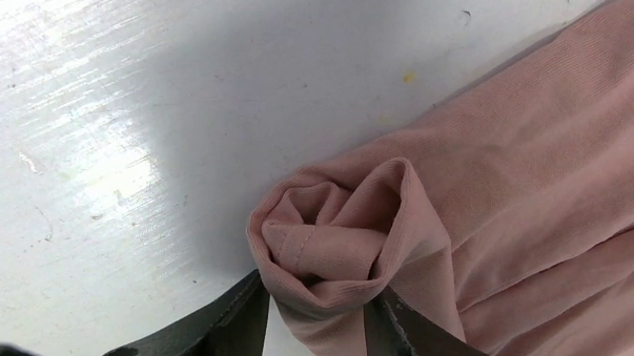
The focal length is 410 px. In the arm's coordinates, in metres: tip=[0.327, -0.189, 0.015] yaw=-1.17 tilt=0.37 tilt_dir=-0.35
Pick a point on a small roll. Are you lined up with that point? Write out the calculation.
Small roll: pixel (335, 238)
Where the gripper would land: (315, 280)
Error right in the picture: about 0.004 m
Error up in the picture: about 0.025 m
Picture right, in the arm's axes = (cos(yaw), sin(yaw)) = (cos(-1.17), sin(-1.17)) = (0.390, -0.921)
Picture up, in the arm's axes = (-sin(yaw), cos(yaw)) = (0.921, 0.390)
Move = error right * picture right + error up * picture up = 0.004 * (0.390, -0.921) + 0.025 * (0.921, 0.390) = (0.025, 0.006) m
Goal = tip + move = (0.327, -0.189) + (0.025, 0.006) = (0.352, -0.183) m
Distance to move = sqrt(0.025^2 + 0.006^2) = 0.026 m
Lined up (within 0.02 m)? 0.026 >= 0.02, so no
